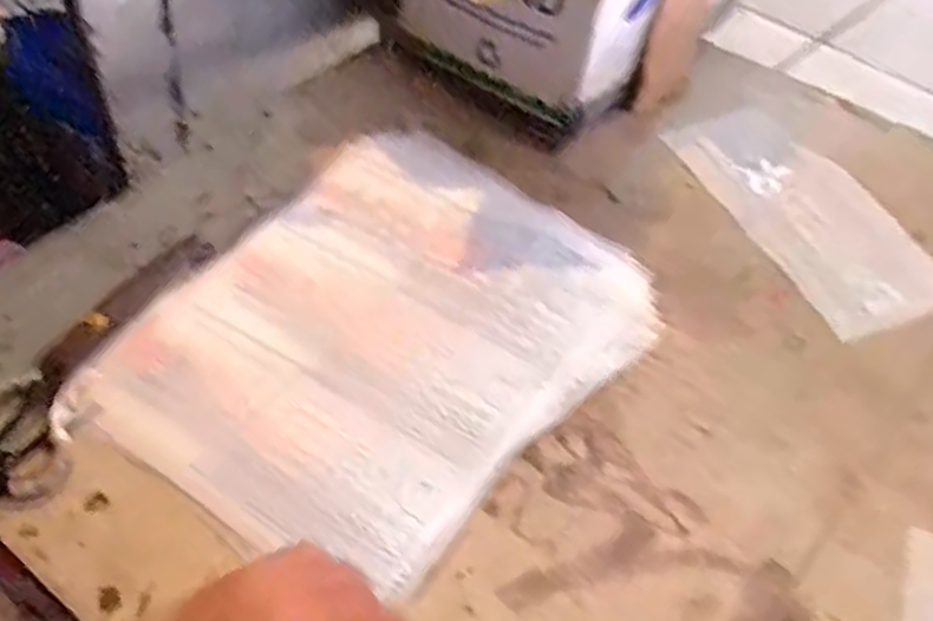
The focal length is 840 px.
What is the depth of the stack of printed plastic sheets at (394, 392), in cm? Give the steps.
Opposite edges: (54, 427), (658, 320)
Actual size: about 43.0 cm
Size in the image = sqrt((658 - 54)^2 + (427 - 320)^2) = 613 px
Depth = focal length * actual size / size in the image = 840 * 43.0 / 613 = 58.9 cm
